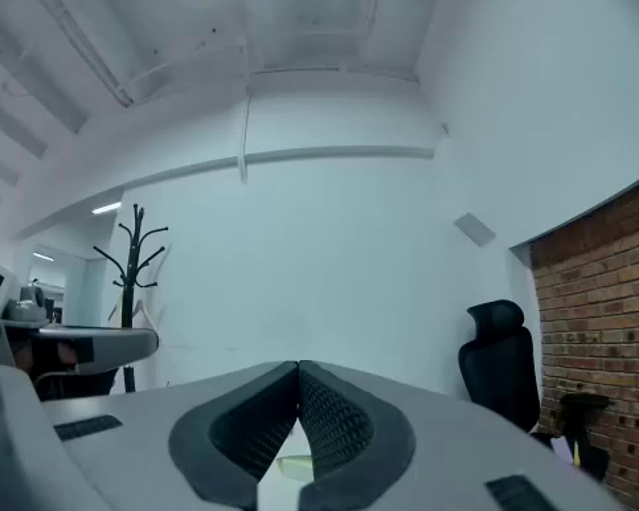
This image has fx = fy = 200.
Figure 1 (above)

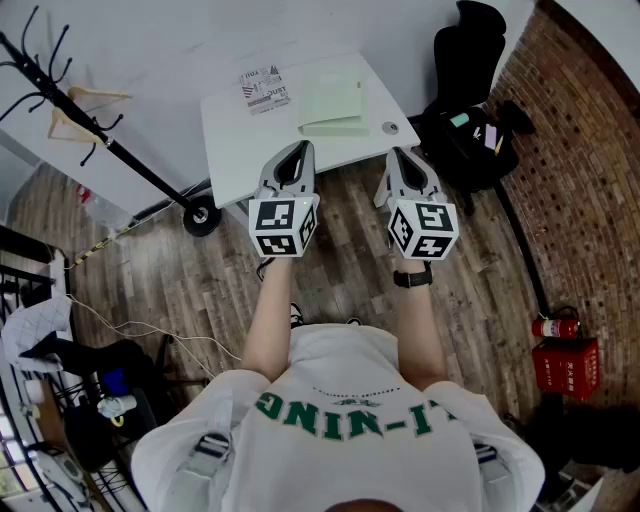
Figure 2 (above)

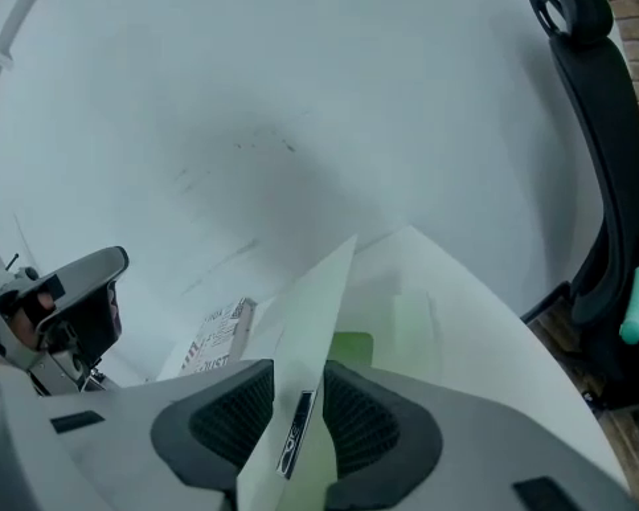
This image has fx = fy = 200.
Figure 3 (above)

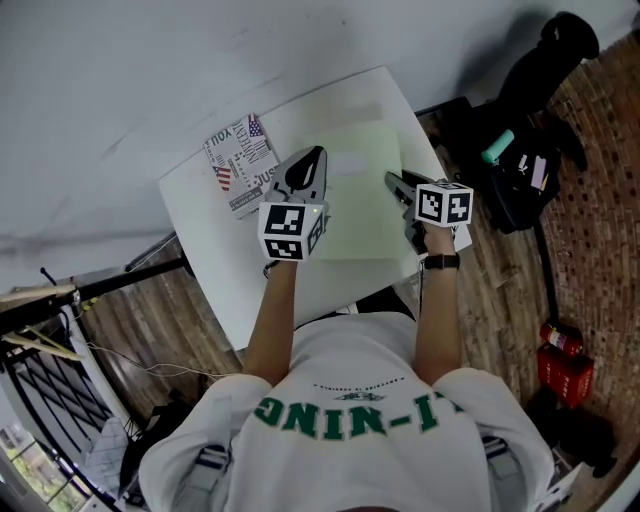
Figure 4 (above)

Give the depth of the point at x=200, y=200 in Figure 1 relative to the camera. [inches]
approximately 45.1 inches
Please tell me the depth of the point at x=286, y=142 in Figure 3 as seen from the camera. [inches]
approximately 13.1 inches
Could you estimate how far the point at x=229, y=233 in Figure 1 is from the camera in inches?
approximately 42.4 inches
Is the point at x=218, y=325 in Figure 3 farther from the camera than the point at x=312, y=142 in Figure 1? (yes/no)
no
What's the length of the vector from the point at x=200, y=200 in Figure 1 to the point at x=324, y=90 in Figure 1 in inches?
approximately 50.5 inches
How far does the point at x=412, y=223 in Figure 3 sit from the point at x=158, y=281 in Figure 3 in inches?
approximately 25.0 inches
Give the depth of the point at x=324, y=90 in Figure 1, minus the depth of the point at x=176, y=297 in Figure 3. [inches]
36.2 inches
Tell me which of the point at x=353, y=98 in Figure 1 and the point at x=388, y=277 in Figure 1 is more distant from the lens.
the point at x=353, y=98 in Figure 1
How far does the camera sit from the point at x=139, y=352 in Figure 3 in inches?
approximately 21.5 inches
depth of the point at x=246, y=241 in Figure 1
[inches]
approximately 41.8 inches
